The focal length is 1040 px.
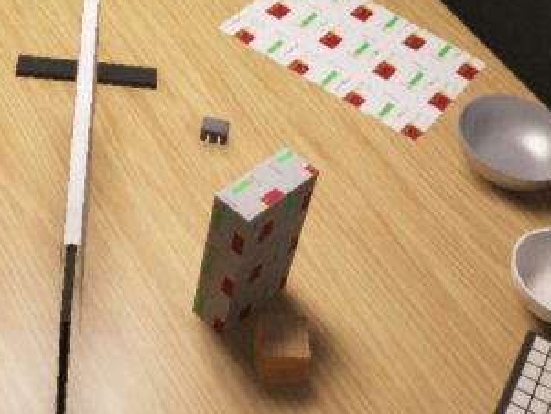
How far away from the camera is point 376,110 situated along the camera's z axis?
4.226 feet

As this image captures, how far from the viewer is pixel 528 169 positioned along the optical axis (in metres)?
1.259

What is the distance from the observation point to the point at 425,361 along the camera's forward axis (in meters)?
1.036

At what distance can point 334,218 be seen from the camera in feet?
3.769

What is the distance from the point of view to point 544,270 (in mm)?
1143

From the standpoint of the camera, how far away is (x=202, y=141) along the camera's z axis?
119.5cm

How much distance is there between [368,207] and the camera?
3.839 feet
